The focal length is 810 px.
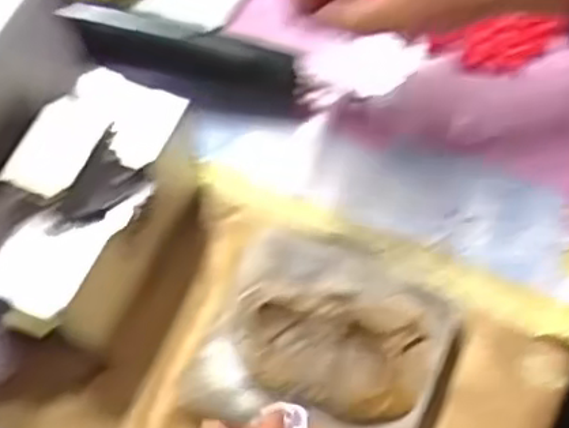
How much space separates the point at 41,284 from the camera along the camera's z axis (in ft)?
1.25

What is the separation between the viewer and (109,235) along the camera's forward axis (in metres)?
0.39

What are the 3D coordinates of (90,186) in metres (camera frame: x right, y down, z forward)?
(-0.090, -0.012, 0.394)

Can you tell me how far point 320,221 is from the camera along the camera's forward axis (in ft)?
1.55

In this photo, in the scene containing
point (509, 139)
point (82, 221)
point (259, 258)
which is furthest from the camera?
point (509, 139)

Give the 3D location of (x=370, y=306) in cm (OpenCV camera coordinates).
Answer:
(4.4, 4.7, 41.5)

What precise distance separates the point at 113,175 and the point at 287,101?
146mm

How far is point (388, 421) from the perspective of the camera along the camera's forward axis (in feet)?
1.28

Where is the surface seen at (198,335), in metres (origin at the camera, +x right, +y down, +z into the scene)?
(-0.045, 0.064, 0.428)

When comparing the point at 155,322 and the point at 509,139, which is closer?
the point at 155,322

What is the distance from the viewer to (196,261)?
0.46 m

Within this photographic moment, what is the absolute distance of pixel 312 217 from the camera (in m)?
0.47

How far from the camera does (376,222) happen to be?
47.1cm

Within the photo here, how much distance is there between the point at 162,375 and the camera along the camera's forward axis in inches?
16.82

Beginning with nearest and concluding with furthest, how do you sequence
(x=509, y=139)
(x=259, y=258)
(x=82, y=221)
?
(x=82, y=221)
(x=259, y=258)
(x=509, y=139)

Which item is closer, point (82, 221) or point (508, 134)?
point (82, 221)

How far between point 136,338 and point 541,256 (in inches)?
9.07

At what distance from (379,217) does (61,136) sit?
7.07 inches

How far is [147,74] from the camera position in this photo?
19.77 inches

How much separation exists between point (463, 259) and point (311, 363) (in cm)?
11.2

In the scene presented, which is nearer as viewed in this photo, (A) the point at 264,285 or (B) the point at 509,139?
(A) the point at 264,285

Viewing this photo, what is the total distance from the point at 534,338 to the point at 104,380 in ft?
0.76

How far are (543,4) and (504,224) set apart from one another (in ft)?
0.41
